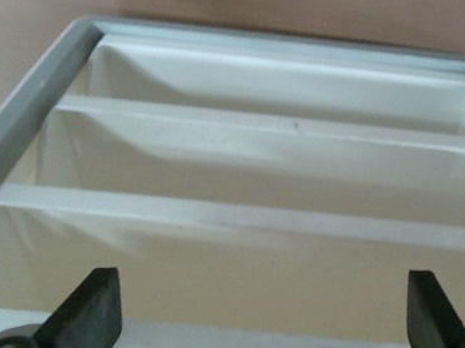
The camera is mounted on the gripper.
Input: The open drawer seen at (266, 339) - up or down from the gripper's centerline in the wrist image?
Options: up | down
Output: down
Input: What distance is the open drawer seen at (266, 339) from the camera at?
Options: 0.08 m | 0.16 m | 0.32 m
Output: 0.16 m
